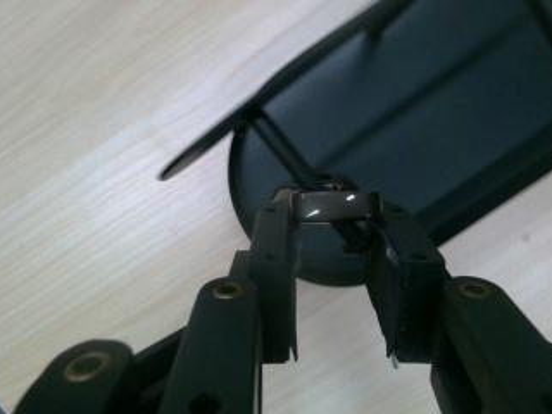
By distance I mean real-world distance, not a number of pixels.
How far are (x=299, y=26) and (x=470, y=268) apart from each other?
0.696 feet

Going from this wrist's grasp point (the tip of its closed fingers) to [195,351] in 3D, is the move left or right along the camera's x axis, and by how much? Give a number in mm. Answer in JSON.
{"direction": "left", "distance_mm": 28}

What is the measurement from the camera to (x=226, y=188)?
0.267 metres

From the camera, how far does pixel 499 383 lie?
0.049 meters

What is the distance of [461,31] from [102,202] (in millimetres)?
275

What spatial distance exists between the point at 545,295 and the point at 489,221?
0.076m

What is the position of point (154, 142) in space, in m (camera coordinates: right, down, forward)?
(-0.084, -0.045, 0.264)

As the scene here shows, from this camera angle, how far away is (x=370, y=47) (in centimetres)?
24.9

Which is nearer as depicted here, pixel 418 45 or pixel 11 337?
pixel 418 45

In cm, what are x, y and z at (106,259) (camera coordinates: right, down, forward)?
(-12.2, 3.8, 27.6)

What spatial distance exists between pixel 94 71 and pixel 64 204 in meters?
0.094

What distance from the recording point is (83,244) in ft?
0.902

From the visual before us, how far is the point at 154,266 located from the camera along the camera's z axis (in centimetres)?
27.6

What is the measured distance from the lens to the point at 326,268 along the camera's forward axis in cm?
27.2

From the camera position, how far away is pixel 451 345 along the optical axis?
70 millimetres

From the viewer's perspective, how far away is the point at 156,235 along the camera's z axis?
0.273 meters

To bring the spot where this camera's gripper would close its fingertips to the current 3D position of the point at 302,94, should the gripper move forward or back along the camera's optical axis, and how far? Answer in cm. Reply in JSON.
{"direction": "forward", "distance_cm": 14.2}

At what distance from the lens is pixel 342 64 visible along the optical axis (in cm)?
25.1

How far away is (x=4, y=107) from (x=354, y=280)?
27.0 centimetres

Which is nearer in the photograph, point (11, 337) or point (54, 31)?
point (54, 31)

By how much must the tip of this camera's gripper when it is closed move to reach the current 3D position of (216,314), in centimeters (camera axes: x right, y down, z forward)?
(-2.6, 1.1, -4.7)

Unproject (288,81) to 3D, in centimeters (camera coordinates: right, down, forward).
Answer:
(0.9, -8.5, 25.3)

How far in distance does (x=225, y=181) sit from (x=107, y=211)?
8.6cm

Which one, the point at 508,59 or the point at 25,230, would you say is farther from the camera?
the point at 25,230

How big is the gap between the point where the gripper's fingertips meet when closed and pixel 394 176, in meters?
0.167
